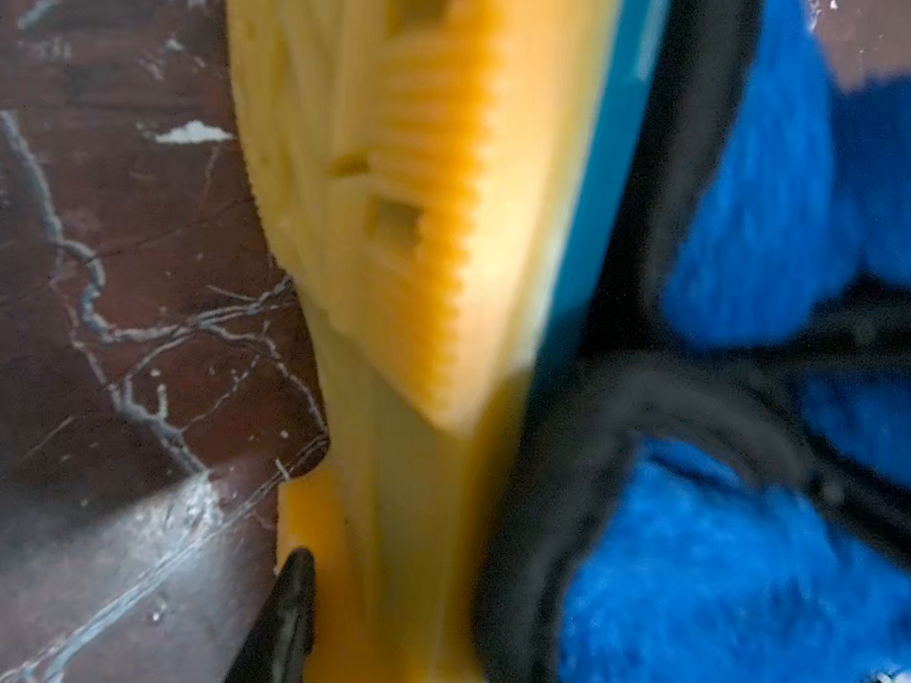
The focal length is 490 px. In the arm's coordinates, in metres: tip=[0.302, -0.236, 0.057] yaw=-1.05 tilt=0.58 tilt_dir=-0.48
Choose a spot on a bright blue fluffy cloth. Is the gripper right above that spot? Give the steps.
Bright blue fluffy cloth: pixel (896, 165)
Going straight down, the gripper lands at: (315, 469)
Error right in the picture ≈ 0.036 m
Error up in the picture ≈ 0.068 m
Picture right, in the arm's axes = (cos(yaw), sin(yaw)) = (cos(-1.05), sin(-1.05)) = (0.498, -0.867)
Picture up, in the arm's axes = (-sin(yaw), cos(yaw)) = (0.867, 0.498)
Move = error right × picture right + error up × picture up = 0.036 × (0.498, -0.867) + 0.068 × (0.867, 0.498) = (0.077, 0.003) m
Goal = tip + move = (0.302, -0.236) + (0.077, 0.003) = (0.379, -0.233) m
Distance to move = √(0.077² + 0.003²) = 0.077 m
Lined up (within 0.02 m)? 0.077 ≥ 0.02, so no
